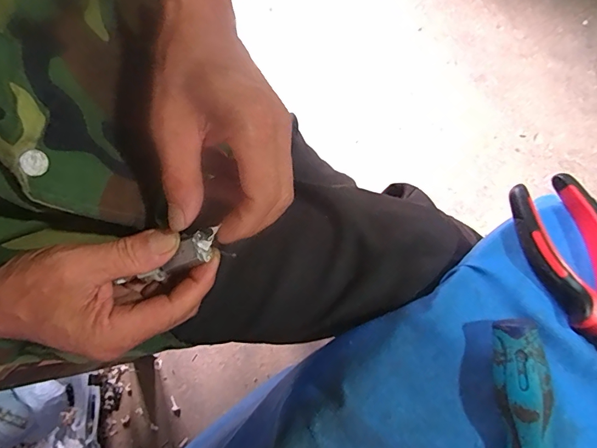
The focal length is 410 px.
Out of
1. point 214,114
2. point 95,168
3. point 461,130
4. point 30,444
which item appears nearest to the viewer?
point 214,114

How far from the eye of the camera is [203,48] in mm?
235

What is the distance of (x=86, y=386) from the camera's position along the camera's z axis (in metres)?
0.816

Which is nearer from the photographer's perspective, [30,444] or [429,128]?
[30,444]

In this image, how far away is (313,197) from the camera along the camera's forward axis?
0.331 metres

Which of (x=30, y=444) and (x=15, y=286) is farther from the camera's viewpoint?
(x=30, y=444)

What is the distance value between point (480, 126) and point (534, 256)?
821 mm

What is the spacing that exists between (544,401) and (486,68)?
1.013 m

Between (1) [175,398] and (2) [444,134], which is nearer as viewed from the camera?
(1) [175,398]

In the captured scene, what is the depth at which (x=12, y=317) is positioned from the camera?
0.786 ft

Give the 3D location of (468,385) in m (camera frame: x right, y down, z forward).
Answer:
(0.109, 0.103, 0.263)

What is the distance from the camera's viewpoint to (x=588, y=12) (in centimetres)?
108.5

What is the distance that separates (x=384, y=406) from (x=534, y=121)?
3.215 ft

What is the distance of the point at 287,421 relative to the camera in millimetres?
273

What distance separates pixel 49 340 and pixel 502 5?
1271 mm

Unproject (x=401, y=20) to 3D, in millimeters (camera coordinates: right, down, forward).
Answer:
(270, -534, 1076)

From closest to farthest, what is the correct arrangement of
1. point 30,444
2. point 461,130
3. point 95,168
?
point 95,168 → point 30,444 → point 461,130

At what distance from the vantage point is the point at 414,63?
1.057 metres

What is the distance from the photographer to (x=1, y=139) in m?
0.196

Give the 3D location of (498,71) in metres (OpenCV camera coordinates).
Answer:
(0.510, -0.388, 1.046)

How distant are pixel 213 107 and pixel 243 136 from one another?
0.079 ft

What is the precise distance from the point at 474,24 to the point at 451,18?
6.1 cm

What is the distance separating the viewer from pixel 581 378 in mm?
265
